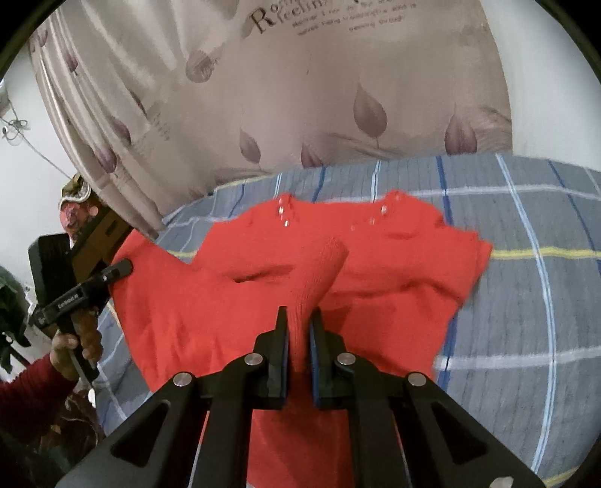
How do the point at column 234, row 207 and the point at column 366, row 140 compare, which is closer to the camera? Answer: point at column 366, row 140
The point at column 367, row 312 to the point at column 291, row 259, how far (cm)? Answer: 10.8
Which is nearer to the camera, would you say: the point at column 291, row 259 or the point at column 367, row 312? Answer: point at column 367, row 312
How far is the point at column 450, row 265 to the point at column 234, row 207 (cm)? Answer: 44.6
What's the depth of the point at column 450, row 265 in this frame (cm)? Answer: 15.9
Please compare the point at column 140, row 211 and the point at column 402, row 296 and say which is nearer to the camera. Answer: point at column 402, row 296
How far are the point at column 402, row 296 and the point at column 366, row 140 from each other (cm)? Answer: 27.6
